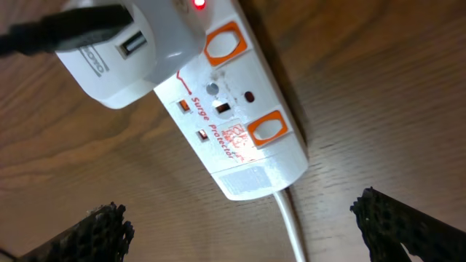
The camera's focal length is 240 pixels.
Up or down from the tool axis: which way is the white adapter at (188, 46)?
up
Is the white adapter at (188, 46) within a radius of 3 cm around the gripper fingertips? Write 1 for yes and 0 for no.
0
